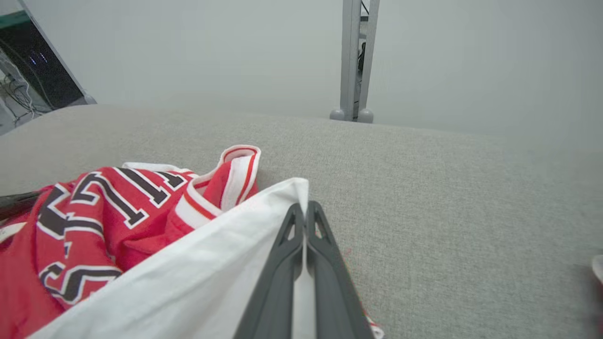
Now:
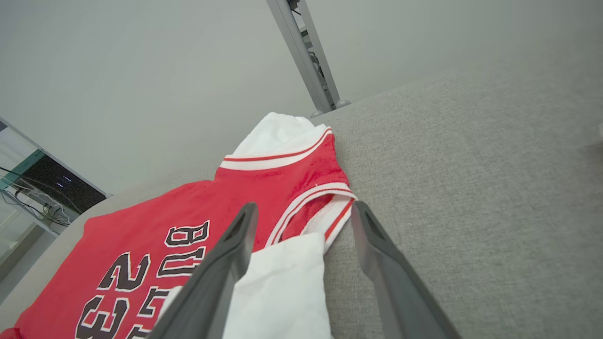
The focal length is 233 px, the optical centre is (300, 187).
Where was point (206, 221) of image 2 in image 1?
hidden
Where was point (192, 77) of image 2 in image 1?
[231, 17]
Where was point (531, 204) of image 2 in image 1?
[521, 296]
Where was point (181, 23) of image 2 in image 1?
out of view
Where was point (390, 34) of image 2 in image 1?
[438, 70]
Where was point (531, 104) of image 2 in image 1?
[543, 207]
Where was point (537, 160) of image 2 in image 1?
[535, 260]
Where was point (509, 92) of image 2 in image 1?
[529, 186]
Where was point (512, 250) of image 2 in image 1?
[496, 329]
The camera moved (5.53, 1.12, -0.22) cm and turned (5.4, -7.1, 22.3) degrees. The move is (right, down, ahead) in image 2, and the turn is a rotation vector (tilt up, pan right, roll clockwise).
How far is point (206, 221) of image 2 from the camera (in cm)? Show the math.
In image 1: hidden, so can't triangulate
Estimated depth ≈ 23.6 cm
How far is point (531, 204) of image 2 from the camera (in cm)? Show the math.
In image 1: (521, 296)
Lens distortion: too large to triangulate
Estimated depth ≈ 12.7 cm
